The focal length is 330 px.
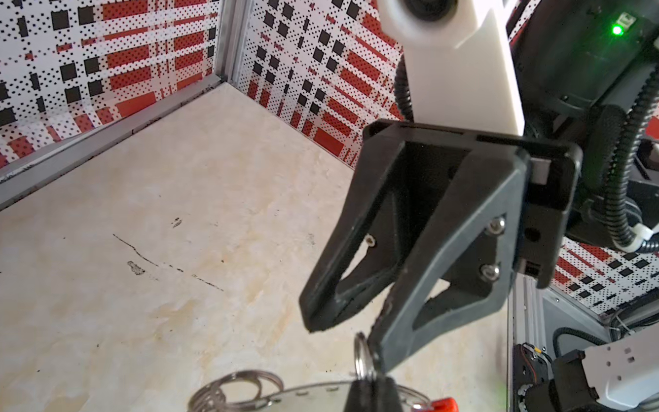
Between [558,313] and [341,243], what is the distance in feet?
2.538

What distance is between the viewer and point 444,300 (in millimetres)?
124

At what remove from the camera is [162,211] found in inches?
19.26

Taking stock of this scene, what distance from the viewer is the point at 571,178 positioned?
0.120 m

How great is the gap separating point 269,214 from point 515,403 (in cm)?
48.2

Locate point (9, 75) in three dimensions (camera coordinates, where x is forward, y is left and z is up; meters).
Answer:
(0.431, 0.358, 0.138)

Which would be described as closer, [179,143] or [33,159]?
[33,159]

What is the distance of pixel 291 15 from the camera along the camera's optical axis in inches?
24.87

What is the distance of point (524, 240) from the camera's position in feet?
0.449

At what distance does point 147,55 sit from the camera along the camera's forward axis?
57.1cm

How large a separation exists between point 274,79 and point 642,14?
66.4 cm

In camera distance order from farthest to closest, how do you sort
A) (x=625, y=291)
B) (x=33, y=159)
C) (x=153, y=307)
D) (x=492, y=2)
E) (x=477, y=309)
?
(x=625, y=291) → (x=33, y=159) → (x=153, y=307) → (x=477, y=309) → (x=492, y=2)

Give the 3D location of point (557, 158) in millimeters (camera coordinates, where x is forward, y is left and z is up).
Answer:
(122, -91, 18)

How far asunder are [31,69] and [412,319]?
1.785 feet

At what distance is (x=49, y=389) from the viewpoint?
0.346m

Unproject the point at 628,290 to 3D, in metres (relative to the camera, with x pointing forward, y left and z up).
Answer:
(0.646, -0.653, -0.174)

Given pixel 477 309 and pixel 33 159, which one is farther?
pixel 33 159

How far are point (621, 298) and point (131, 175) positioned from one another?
3.169 ft

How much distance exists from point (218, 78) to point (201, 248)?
1.283ft

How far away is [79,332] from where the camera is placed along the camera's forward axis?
38.0cm

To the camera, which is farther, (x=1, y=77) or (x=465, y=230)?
(x=1, y=77)

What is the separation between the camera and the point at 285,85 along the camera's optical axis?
721mm

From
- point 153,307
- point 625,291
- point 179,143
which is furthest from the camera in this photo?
point 625,291
